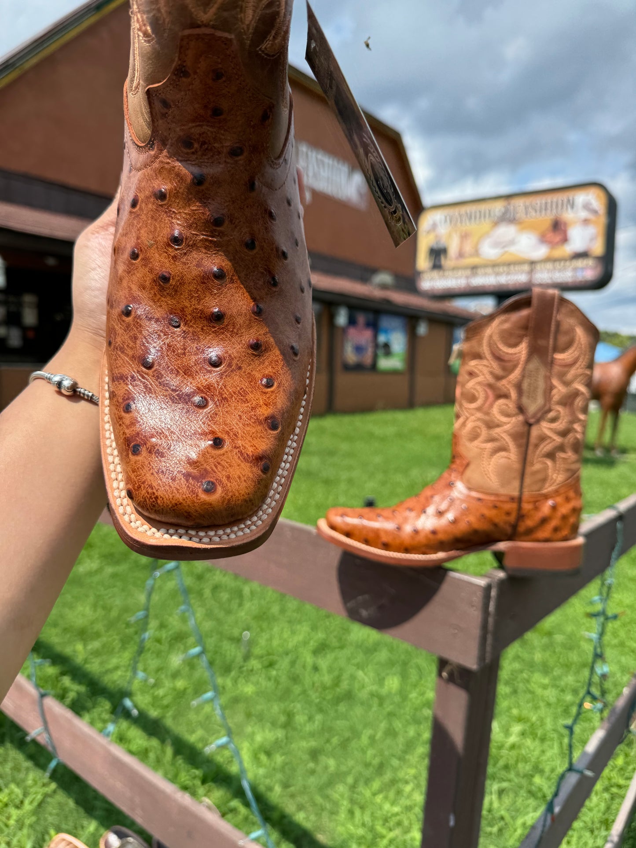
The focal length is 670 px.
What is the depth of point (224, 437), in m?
0.40
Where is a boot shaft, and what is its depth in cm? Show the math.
Pixel: (523, 395)
Edges: (505, 492), (545, 290)
Span in the image = √((545 − 505)² + (492 − 290)²) = 206 px
Physical span ≈ 22.1 cm
Distance = focal length × physical span / span in the image = 670 × 22.1 / 206 = 71.9 cm
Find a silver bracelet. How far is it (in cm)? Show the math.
Pixel: (64, 385)
Edges: (33, 372), (98, 398)
Span in the image = √((98 − 33)² + (398 − 372)²) = 70 px
Physical span ≈ 5.1 cm
Distance = focal length × physical span / span in the image = 670 × 5.1 / 70 = 48.8 cm
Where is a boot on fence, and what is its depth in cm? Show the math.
Pixel: (498, 452)
Edges: (432, 564), (580, 312)
Span in the image = √((580 − 432)² + (564 − 312)²) = 292 px
Physical span ≈ 31.2 cm
Distance = focal length × physical span / span in the image = 670 × 31.2 / 292 = 71.6 cm
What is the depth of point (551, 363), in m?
0.70
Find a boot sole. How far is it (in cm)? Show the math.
Pixel: (505, 551)
Edges: (319, 534), (581, 559)
Span in the image = √((581 − 319)² + (559 − 534)²) = 263 px
Physical span ≈ 27.3 cm
Distance = focal length × physical span / span in the image = 670 × 27.3 / 263 = 69.5 cm
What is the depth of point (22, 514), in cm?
43.9
